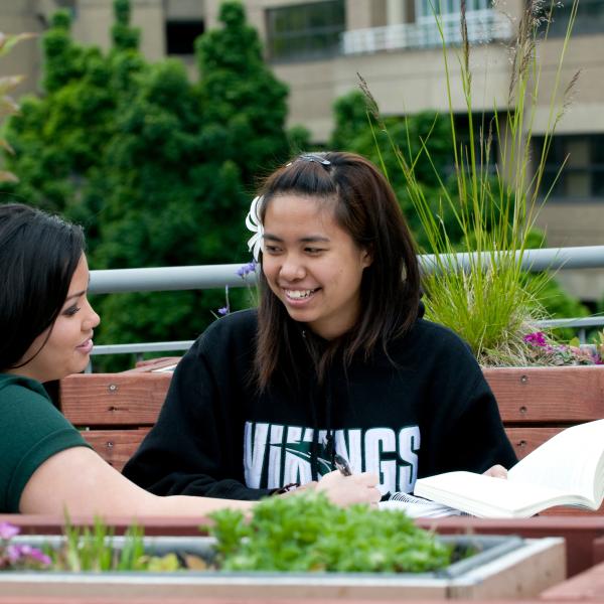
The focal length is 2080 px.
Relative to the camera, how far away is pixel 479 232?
7.41 m

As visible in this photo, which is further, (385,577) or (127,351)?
(127,351)

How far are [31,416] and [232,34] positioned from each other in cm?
4230

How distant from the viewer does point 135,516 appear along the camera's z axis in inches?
111

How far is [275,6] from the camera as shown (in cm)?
5633

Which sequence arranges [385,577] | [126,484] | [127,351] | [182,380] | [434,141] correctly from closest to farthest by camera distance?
[385,577]
[126,484]
[182,380]
[127,351]
[434,141]

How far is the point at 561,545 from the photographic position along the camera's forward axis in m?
2.58

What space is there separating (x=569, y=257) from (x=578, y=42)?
3732 cm

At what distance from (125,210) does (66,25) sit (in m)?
8.24

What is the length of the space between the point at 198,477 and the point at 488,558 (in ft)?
8.85

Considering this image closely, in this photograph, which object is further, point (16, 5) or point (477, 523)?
point (16, 5)

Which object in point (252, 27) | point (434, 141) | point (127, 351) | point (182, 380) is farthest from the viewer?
point (252, 27)

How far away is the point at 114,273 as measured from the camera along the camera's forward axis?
7.63 m

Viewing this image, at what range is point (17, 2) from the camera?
61175 millimetres

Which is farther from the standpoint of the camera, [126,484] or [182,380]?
[182,380]

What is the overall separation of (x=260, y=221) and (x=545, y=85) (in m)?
40.4

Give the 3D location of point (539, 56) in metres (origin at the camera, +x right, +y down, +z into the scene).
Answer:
(0.80, -0.83, 7.07)

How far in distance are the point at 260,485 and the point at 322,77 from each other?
50.8 m

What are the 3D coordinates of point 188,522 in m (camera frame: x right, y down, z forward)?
(-0.15, 0.29, 2.73)

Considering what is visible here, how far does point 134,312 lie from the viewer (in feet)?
133

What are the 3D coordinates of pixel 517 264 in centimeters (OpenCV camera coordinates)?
(76, -13, 731)

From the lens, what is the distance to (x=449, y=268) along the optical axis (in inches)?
291

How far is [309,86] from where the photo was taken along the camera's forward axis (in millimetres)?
55652
